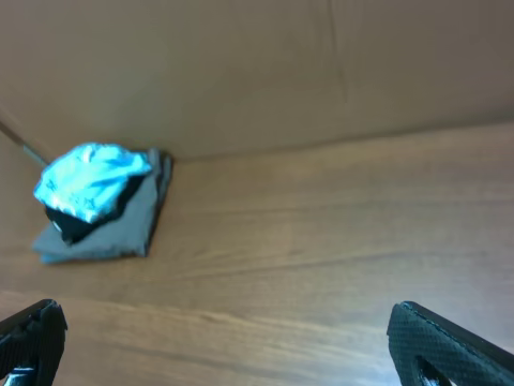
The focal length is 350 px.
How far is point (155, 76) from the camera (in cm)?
66.6
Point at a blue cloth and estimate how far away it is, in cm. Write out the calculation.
Position in the image: (82, 181)
Endpoints: (58, 209), (119, 147)
Size in pixels = √((119 - 58)² + (209 - 147)²) = 87 px
Real size ≈ 18.2 cm
Distance from the camera = focal length × real size / size in pixels = 350 × 18.2 / 87 = 73.2 cm
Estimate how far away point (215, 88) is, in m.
0.662
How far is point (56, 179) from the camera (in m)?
0.761
